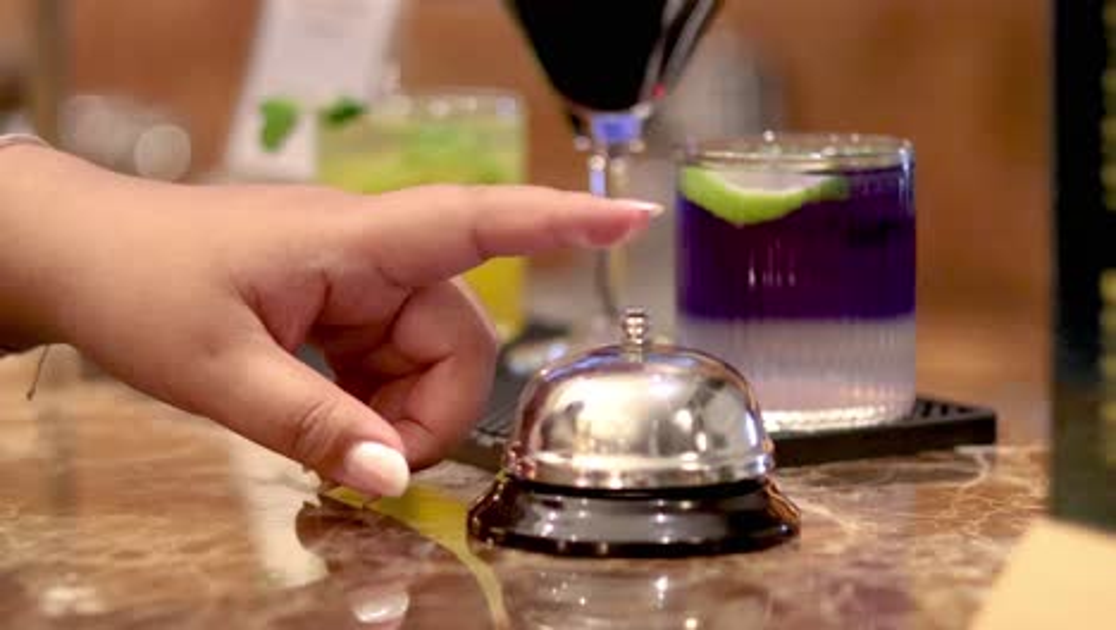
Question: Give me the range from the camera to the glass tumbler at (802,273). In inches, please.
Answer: 41.7

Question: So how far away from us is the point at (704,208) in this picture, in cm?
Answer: 107.0

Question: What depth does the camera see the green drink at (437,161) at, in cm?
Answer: 136.7

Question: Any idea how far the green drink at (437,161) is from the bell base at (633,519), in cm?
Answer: 46.4

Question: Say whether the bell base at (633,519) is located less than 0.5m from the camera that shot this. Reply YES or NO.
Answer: NO.

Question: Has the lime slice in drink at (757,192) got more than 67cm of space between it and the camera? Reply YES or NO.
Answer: YES.

